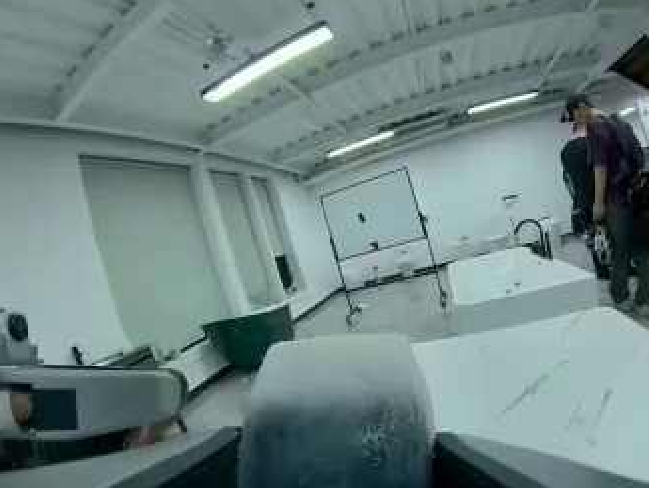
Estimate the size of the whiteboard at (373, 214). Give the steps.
Actual size ≈ 115.6 cm
Opposite edges: (328, 228), (415, 203)
Size in pixels = sqrt((415 - 328)^2 + (228 - 203)^2) = 91 px
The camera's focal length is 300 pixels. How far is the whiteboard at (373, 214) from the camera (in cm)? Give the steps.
Distance from the camera = focal length * actual size / size in pixels = 300 * 115.6 / 91 = 381.1 cm
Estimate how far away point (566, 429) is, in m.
0.319
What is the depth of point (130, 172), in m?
2.793
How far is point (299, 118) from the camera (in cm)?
378.9
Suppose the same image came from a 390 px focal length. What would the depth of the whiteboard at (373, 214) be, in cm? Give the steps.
Distance from the camera = focal length * actual size / size in pixels = 390 * 115.6 / 91 = 495.4 cm
